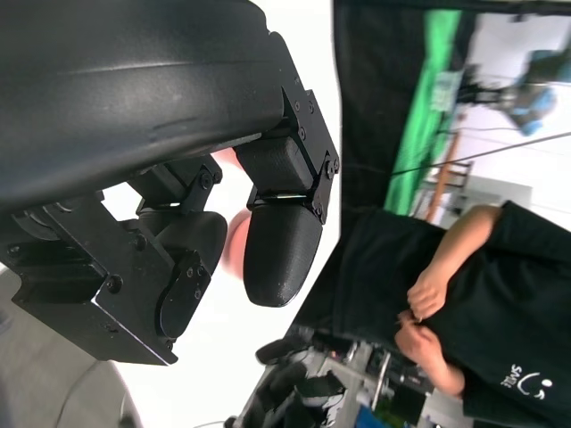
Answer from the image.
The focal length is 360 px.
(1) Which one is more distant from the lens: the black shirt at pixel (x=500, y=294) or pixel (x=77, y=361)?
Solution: pixel (x=77, y=361)
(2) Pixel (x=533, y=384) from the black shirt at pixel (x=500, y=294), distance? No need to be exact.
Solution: 0.20 m
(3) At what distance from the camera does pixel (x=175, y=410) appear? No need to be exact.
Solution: 0.46 m
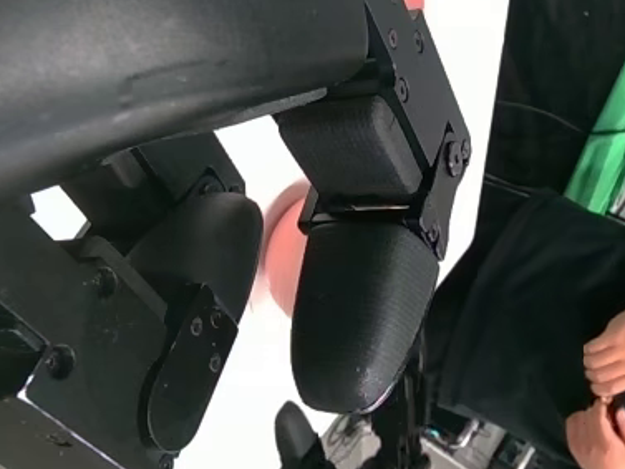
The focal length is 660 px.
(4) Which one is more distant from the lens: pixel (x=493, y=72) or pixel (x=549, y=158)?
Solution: pixel (x=549, y=158)
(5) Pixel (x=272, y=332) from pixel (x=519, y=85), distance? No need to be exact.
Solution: 0.67 m
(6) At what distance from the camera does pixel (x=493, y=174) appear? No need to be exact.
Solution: 1.18 m
